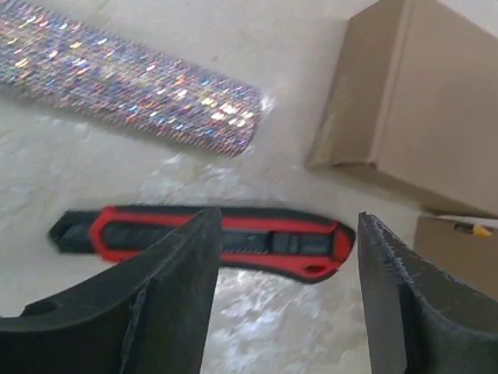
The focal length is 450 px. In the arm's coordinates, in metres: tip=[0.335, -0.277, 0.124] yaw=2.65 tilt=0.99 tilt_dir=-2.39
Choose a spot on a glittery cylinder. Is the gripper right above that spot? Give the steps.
Glittery cylinder: at (6, 43)
Where the gripper would land: (206, 207)
Error right in the image ≈ -0.090 m
Error up in the image ≈ 0.069 m
Image right, in the arm's axes = (cos(yaw), sin(yaw)) = (cos(2.65), sin(2.65)) = (-0.882, 0.472)
Image up, in the arm's axes = (-sin(yaw), cos(yaw)) = (-0.472, -0.882)
Move = error right * image right + error up * image up = -0.090 * (-0.882, 0.472) + 0.069 * (-0.472, -0.882) = (0.047, -0.103) m
New position = tip + move = (0.335, -0.277) + (0.047, -0.103) = (0.382, -0.380) m
Distance to move = sqrt(0.047^2 + (-0.103)^2) = 0.113 m
Lined up (within 0.02 m)? 0.113 >= 0.02, so no
